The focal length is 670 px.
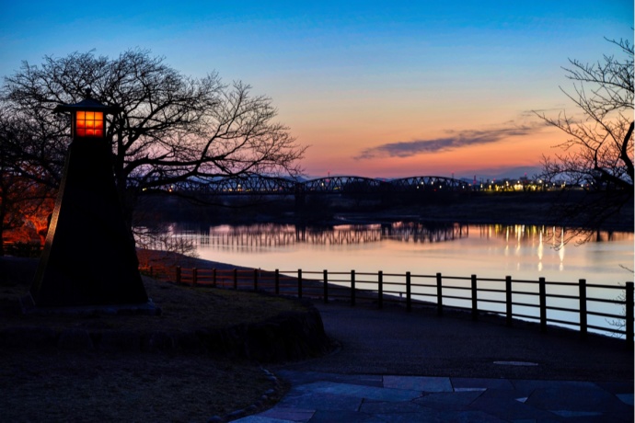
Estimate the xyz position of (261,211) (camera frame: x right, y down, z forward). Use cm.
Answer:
(-180, -1, 2178)

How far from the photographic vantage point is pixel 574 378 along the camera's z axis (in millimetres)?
8961

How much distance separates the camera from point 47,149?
18594mm

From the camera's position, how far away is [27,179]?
21.5 meters

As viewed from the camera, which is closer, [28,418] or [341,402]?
[28,418]

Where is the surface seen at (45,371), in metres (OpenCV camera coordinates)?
(-3.07, 1.82, 7.61)

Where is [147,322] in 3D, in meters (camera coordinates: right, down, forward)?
(-2.69, 1.76, 10.66)

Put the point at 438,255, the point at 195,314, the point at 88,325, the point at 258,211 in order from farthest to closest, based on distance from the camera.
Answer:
the point at 438,255 → the point at 258,211 → the point at 195,314 → the point at 88,325

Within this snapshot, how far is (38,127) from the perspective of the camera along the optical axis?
1870 centimetres

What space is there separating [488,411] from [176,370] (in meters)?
3.78

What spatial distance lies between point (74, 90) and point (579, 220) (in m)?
13.5

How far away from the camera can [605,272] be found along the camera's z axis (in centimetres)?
4144

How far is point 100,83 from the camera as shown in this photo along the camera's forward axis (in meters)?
18.8

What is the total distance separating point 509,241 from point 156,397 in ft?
229

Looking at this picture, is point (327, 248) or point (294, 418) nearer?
point (294, 418)

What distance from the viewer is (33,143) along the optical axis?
703 inches

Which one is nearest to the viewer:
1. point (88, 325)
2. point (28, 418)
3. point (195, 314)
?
point (28, 418)

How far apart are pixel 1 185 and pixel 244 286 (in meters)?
10.9

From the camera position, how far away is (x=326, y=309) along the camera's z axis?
19.3 metres

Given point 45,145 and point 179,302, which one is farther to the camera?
point 45,145

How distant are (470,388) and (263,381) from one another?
2522 mm

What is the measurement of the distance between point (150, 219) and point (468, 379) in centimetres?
2807

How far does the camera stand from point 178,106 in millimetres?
19797
